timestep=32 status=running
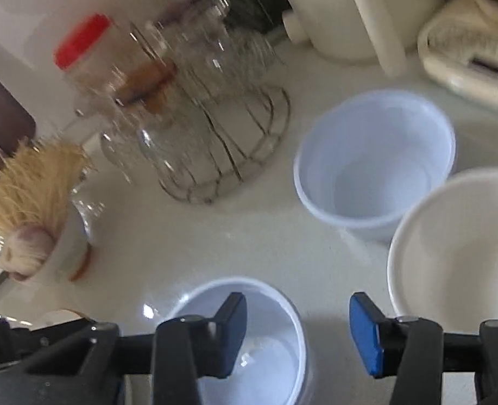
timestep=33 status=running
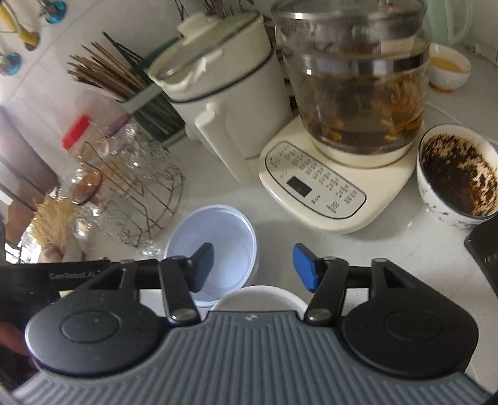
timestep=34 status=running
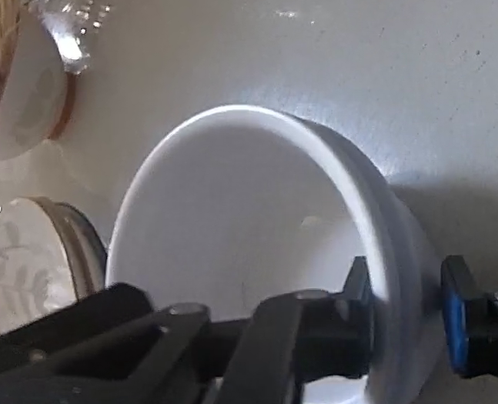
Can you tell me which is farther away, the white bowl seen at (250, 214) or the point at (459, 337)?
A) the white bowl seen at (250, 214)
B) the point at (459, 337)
A) the white bowl seen at (250, 214)

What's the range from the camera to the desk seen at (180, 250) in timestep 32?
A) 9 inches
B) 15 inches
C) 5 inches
B) 15 inches

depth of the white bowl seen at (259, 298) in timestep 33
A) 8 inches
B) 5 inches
A) 8 inches

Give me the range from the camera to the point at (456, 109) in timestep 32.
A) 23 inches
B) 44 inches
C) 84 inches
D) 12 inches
D) 12 inches

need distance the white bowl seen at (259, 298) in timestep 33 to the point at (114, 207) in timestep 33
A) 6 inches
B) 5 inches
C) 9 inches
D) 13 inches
C) 9 inches

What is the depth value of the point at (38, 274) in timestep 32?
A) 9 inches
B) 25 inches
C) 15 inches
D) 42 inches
C) 15 inches

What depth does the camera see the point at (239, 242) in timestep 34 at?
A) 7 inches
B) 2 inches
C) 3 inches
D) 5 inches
A) 7 inches

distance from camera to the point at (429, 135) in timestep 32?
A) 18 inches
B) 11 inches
B) 11 inches

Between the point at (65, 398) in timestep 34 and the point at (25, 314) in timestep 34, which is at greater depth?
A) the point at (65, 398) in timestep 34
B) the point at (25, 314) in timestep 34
B) the point at (25, 314) in timestep 34

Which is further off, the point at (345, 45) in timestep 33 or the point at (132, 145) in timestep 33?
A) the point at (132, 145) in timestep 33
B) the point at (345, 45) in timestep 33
A) the point at (132, 145) in timestep 33

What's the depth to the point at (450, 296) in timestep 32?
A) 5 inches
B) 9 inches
B) 9 inches

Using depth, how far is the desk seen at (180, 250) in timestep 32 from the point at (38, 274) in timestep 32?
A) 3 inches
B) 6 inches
B) 6 inches

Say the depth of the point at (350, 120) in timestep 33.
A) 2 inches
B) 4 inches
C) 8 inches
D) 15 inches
C) 8 inches

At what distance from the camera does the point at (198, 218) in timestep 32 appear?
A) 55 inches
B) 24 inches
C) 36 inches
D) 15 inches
D) 15 inches

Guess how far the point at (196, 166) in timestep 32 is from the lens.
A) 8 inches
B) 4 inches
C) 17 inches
C) 17 inches

